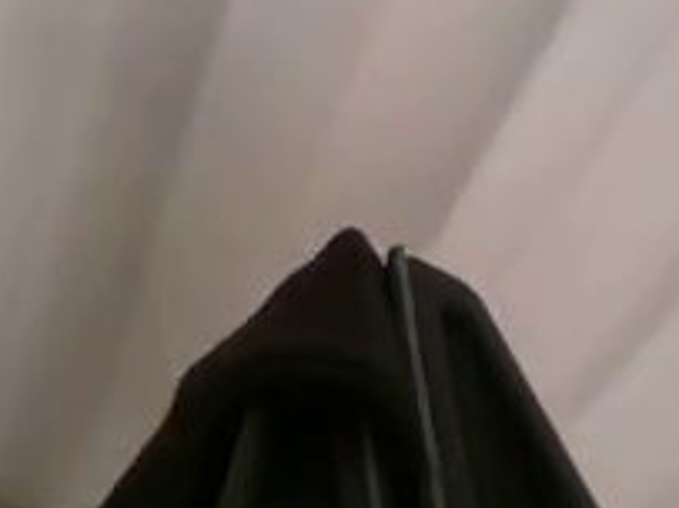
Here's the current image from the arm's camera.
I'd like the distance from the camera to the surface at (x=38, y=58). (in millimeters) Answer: Roughly 705 mm
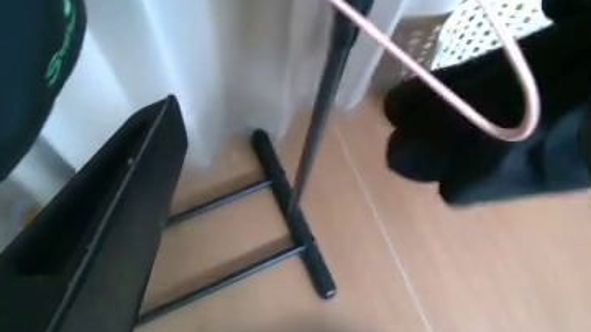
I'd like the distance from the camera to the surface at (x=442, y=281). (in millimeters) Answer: Roughly 1215 mm
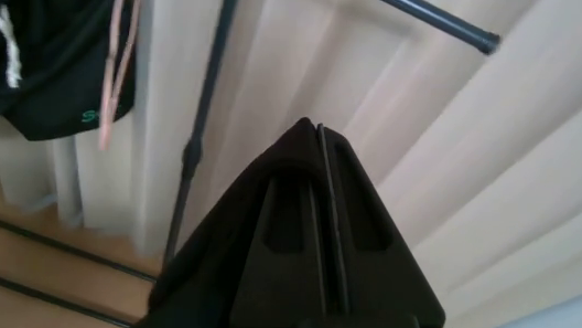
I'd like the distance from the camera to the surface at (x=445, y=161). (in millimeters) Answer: Roughly 782 mm
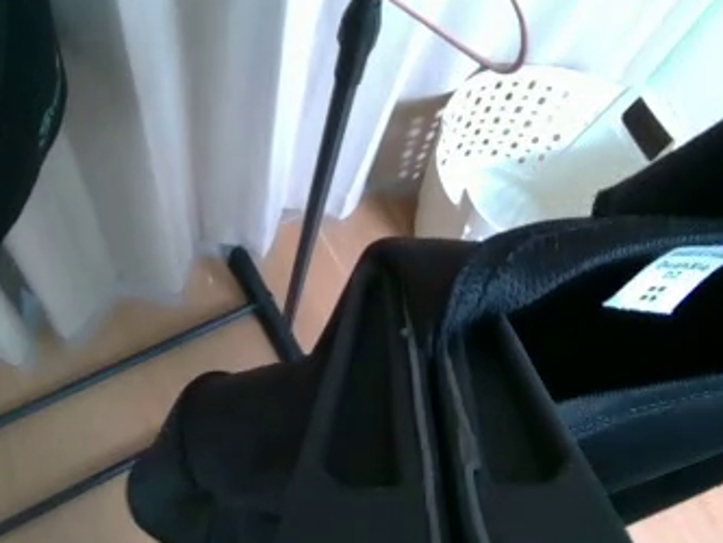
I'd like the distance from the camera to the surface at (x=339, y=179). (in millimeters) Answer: Roughly 1346 mm
